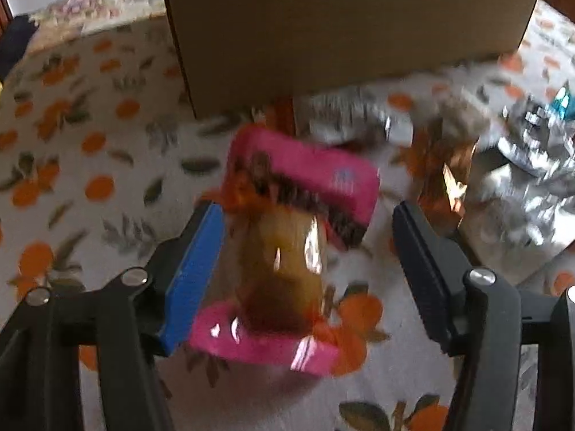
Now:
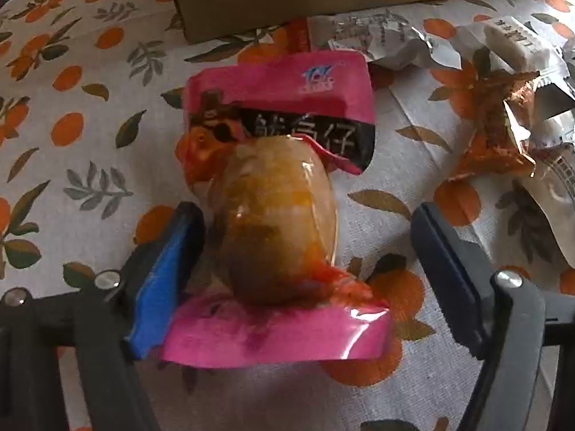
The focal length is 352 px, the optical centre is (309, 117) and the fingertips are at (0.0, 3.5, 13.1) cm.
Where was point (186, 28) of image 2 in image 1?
[194, 106]
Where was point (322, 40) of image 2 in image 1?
[304, 122]
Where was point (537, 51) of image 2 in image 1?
[478, 122]
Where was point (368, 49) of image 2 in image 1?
[340, 129]
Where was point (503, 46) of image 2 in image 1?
[451, 116]
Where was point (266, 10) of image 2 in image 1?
[258, 89]
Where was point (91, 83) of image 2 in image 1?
[116, 149]
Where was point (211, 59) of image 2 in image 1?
[217, 134]
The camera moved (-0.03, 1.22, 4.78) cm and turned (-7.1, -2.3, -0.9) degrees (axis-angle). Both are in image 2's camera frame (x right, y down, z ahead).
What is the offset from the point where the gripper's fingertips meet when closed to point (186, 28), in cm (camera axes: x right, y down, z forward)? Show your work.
Match in image 1: (194, 106)
Lens distortion: too large to triangulate
Depth ≈ 17.1 cm
Right of the camera ≈ -6.4 cm
Down from the camera ≈ -4.6 cm
Offset = (right, down, depth) − fingertips = (-6.4, -4.6, 17.1) − (0.0, 3.5, 13.1) = (-6.4, -8.1, 4.0) cm
Between the fingers? no
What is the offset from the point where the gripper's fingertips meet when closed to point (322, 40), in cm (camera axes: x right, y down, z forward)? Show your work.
Match in image 1: (304, 122)
Lens distortion: small
With the camera's turn undone = (304, 122) rotated by (7.1, 2.3, 0.9) degrees = (318, 78)
Parallax in y = 78 − 40 = 38 px
Pixels from centre = 78 − 117 = -39 px
Depth = (focal length × move down − pixels from centre × move ahead) ÷ parallax = (352 × 1.22 − (-39) × 4.78) ÷ 38 = (429.44 − (-186.42)) ÷ 38 = 615.86 ÷ 38 = 16.2 cm
Right of the camera = (x − centre x) × depth ÷ focal length = (322 − 309) × 16.2 ÷ 352 = 0.6 cm
Down from the camera = (y − centre y) × depth ÷ focal length = (40 − 117) × 16.2 ÷ 352 = -3.5 cm
Offset = (right, down, depth) − fingertips = (0.6, -3.5, 16.2) − (0.0, 3.5, 13.1) = (0.6, -7.0, 3.1) cm
Between the fingers? no
